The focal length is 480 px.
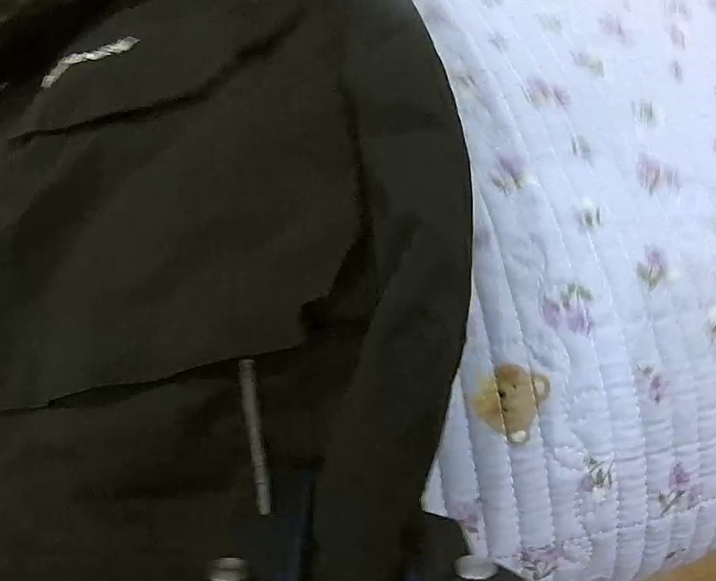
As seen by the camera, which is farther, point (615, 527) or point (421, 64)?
point (421, 64)

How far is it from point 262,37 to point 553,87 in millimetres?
125

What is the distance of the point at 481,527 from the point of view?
0.395 feet

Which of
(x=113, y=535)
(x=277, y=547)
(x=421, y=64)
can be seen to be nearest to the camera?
(x=277, y=547)

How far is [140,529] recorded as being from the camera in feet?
0.381

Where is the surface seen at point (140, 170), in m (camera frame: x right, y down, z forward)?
(-0.085, -0.050, 0.171)

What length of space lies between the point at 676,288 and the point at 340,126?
125 millimetres

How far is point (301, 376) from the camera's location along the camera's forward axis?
12.8 cm

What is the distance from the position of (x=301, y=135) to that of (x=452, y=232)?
71mm

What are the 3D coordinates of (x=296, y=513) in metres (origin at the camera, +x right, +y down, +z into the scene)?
(-0.013, 0.047, 0.092)

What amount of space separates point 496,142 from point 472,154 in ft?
0.034

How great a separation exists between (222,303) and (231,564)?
8.2cm

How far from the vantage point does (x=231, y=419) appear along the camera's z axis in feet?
0.411

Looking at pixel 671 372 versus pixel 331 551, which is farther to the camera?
pixel 671 372

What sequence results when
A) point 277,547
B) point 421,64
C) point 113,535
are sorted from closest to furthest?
point 277,547 → point 113,535 → point 421,64

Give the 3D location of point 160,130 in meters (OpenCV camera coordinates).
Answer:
(-0.081, -0.069, 0.179)

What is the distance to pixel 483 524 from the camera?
0.120 metres

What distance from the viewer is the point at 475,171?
0.521 ft

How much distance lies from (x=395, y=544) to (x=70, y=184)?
18.5 cm

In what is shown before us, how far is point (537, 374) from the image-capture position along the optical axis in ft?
0.428

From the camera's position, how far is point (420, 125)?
141 mm

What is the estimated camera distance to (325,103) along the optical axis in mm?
165
